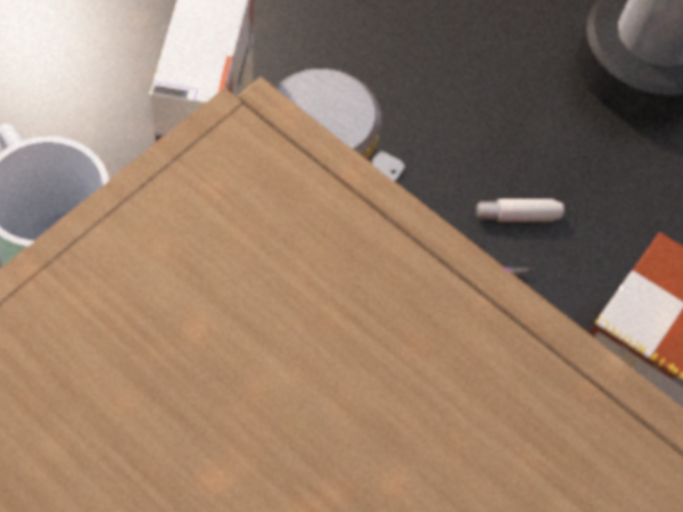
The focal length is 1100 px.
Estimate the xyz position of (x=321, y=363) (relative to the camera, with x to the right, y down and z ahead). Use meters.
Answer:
(-0.007, 0.036, 0.370)

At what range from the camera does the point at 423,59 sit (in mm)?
804

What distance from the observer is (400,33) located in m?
0.815

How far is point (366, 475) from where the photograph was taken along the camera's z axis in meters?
0.352

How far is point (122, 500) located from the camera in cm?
34.0

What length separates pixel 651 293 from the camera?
2.093 ft

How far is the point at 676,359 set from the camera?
2.029ft

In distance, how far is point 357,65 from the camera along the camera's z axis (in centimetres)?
79.7

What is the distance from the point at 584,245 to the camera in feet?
2.425

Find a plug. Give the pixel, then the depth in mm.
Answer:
(521,211), 733 mm
